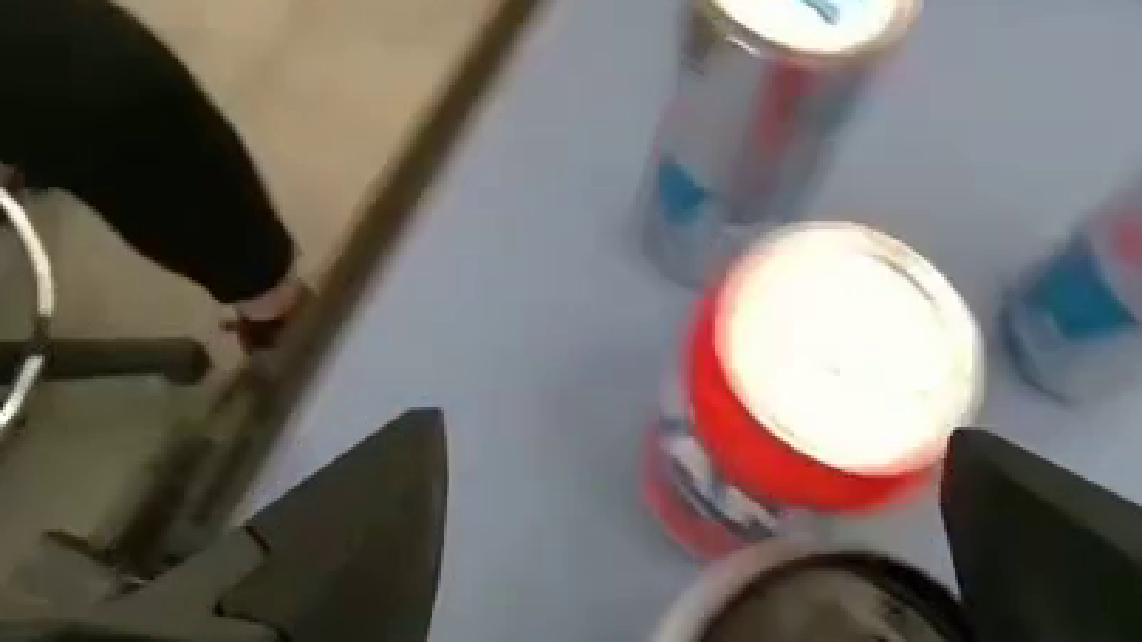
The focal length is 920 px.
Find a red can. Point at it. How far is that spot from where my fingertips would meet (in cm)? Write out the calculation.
Where the fingertips would meet: pixel (715, 471), depth ≈ 10.9 cm
Red can: pixel (823, 391), depth ≈ 18.5 cm
Ahead = object depth − fingertip depth = 18.5 − 10.9 = 7.6 cm
Right of the fingertips ≈ 2.9 cm
Down from the fingertips ≈ -0.3 cm
Total distance = √(ahead² + right² + down²) = √(7.6² + 2.9² + (-0.3)²) = 8.1 cm
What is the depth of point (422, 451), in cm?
9.4
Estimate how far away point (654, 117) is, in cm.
35.8
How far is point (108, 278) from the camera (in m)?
1.15
